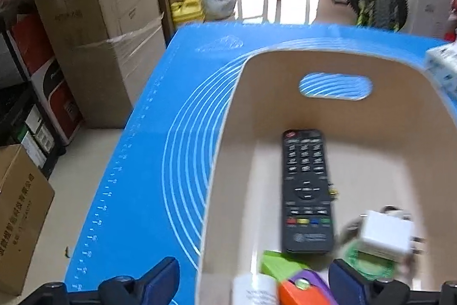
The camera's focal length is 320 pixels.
To widen the gap between the remote and the white charger, which way in the picture should the remote be slid, right or left? -> left
Suppose a calibration error shifted a marker from the white charger to the white bottle at [254, 292]. In which direction is the shift, right or left? -> left
If this photo were cropped to just its right half, would most of the beige plastic bin at [395, 144] survive the crop? -> yes
Is the remote closer to the right or left edge of the photo? -> right
